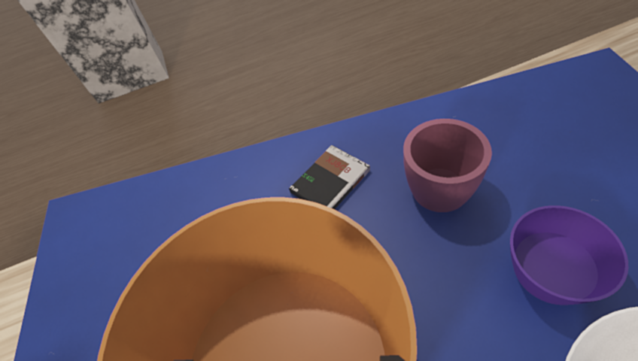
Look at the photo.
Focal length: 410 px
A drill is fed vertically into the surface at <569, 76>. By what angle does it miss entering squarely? 0 deg
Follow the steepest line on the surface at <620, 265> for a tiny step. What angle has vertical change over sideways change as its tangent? 78 deg
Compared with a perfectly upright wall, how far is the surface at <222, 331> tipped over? 90 deg
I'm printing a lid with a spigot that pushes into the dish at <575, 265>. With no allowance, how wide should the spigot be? 58mm
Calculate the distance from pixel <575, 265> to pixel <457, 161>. 101mm
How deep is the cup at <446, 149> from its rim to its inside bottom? 43mm
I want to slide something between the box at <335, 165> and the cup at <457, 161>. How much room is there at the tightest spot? 32mm
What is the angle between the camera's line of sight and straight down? 37 deg
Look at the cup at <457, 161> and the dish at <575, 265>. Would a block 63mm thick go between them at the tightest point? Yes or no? no
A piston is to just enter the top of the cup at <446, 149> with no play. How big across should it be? 47mm
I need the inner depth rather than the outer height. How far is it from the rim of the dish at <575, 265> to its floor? 21mm
